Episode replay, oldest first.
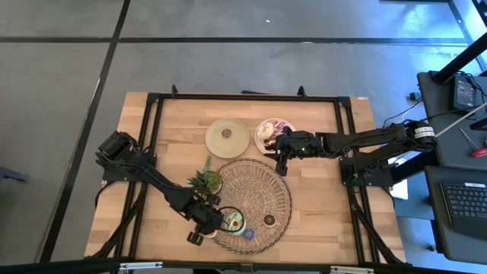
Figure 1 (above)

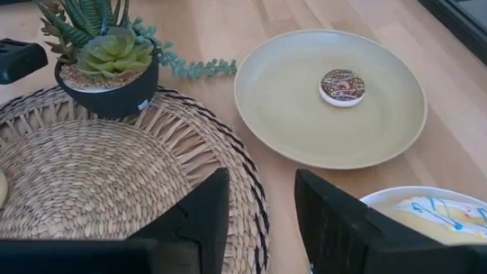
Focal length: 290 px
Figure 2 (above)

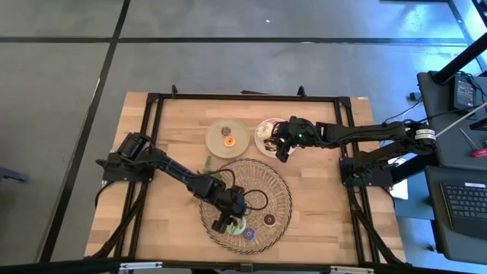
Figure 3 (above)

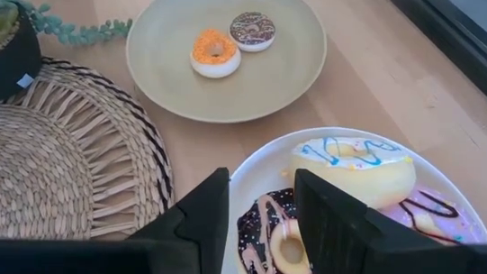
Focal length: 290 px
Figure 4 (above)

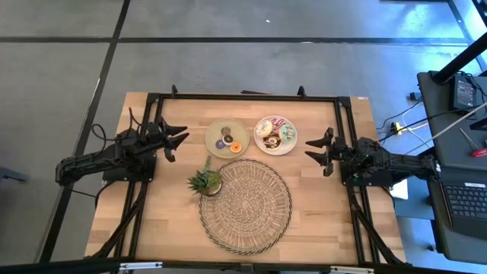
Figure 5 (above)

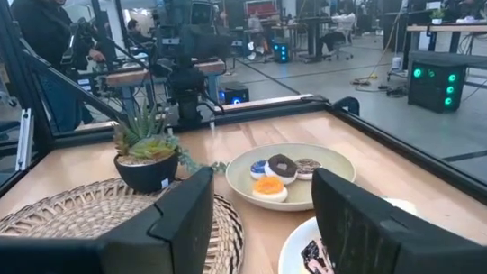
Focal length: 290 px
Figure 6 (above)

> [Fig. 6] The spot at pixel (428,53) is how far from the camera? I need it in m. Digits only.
3.523
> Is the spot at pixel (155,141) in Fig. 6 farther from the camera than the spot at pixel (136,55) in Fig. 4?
Yes
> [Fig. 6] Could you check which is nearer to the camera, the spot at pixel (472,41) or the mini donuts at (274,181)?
mini donuts at (274,181)
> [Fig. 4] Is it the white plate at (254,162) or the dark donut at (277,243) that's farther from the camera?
white plate
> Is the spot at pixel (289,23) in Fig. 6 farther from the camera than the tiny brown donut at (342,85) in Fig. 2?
Yes
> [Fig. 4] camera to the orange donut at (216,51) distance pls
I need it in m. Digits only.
0.283
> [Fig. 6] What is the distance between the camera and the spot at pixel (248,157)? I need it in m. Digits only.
0.522
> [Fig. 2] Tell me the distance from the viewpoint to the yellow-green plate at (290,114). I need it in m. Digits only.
0.319
